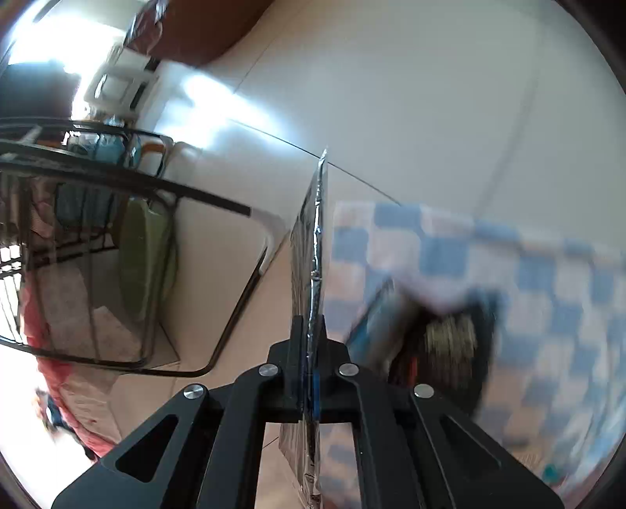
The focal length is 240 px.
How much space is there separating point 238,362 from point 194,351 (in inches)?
6.70

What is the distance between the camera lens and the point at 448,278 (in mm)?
260

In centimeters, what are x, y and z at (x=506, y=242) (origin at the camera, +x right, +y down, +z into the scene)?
(24.3, -2.5, 21.8)

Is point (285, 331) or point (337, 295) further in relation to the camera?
point (285, 331)

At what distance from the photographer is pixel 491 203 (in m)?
0.23

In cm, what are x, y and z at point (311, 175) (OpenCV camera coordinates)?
(0.6, -14.1, 36.9)

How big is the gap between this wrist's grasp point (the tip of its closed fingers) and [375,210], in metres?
0.23

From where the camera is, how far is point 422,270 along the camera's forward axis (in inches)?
10.98

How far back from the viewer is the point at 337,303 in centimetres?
34.3

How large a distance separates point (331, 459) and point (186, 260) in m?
0.56

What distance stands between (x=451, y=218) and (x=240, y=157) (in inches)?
16.34

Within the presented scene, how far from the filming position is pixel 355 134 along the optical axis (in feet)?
1.07

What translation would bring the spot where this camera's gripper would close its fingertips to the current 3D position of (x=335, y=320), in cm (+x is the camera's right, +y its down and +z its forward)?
(3.9, 4.7, 21.5)

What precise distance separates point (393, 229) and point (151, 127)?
1.21m

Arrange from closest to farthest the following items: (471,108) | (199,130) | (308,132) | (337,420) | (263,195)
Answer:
(337,420), (471,108), (308,132), (263,195), (199,130)

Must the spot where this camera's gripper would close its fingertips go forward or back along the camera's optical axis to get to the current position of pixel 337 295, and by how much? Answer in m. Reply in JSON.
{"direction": "forward", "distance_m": 0.213}

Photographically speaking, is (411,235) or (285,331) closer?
(411,235)

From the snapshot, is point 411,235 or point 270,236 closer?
point 411,235

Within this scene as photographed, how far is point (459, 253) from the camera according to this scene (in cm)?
25.3

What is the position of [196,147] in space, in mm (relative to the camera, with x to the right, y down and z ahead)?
(-311, -325, 569)

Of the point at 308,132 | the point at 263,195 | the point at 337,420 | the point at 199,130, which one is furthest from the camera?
the point at 199,130

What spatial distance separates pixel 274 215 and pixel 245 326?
0.22 m

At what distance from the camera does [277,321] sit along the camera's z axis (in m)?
0.40

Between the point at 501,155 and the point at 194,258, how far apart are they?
2.082ft

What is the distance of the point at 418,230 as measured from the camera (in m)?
0.28

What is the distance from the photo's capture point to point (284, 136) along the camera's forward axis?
40.2 centimetres

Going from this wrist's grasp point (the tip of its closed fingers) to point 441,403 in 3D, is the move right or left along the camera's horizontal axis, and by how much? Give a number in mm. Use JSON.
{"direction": "right", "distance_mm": 41}
